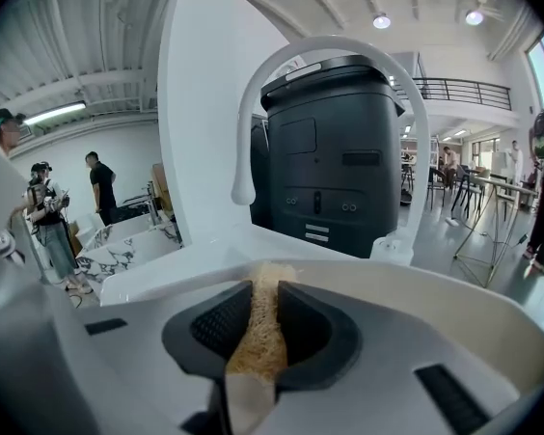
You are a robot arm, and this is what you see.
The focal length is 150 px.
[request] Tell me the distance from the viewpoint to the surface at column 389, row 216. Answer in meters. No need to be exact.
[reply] 0.43 meters
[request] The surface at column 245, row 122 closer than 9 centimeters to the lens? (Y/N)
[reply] N
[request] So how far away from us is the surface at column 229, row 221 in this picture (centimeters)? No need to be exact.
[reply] 50 centimeters
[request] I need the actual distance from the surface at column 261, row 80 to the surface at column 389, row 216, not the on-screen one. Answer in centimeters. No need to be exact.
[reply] 54 centimeters
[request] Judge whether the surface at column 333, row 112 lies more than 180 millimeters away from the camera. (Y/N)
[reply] Y
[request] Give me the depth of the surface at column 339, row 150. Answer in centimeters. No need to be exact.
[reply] 43 centimeters
